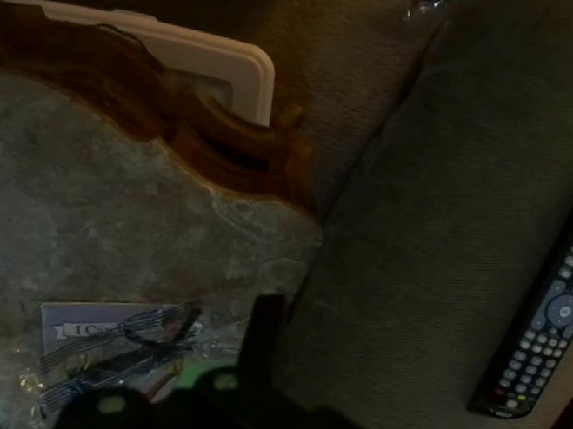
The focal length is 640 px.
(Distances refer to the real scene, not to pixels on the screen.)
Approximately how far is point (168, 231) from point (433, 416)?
286mm

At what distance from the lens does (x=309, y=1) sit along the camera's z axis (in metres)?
1.054

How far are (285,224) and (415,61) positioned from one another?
0.609m

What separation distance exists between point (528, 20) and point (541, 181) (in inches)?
4.63

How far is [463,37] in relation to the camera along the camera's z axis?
1.606ft

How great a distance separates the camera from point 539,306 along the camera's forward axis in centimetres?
45.1

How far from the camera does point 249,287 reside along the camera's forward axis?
0.619 metres

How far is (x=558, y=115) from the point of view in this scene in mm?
436

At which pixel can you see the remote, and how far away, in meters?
(563, 300), 0.450 meters

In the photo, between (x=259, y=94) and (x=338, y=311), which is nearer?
(x=338, y=311)

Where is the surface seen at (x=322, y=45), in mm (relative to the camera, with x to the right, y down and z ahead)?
(61, -284, 1079)

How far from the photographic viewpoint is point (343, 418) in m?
0.094

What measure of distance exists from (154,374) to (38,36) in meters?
0.349

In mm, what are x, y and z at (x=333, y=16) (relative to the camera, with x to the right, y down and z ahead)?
(79, -328, 1063)

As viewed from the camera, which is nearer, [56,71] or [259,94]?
[56,71]

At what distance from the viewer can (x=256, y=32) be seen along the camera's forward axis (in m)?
1.068

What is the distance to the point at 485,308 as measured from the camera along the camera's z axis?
1.563 feet

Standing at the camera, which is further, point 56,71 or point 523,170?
point 56,71
